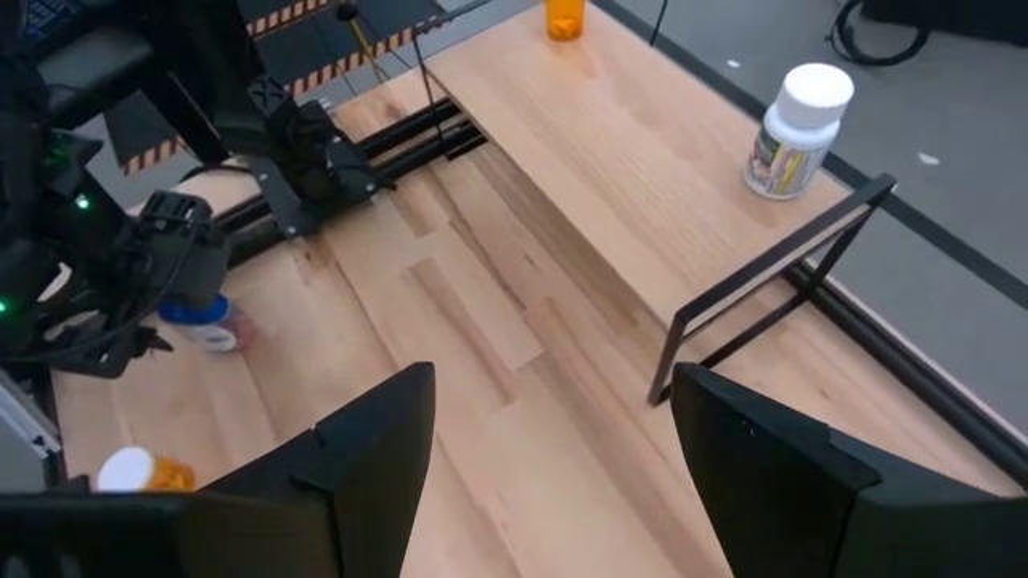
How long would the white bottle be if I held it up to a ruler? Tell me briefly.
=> At full length, the white bottle measures close to 10.1 centimetres.
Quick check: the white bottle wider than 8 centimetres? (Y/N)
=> N
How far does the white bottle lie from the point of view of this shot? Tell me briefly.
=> The distance between the lens and the white bottle is 35.1 centimetres.
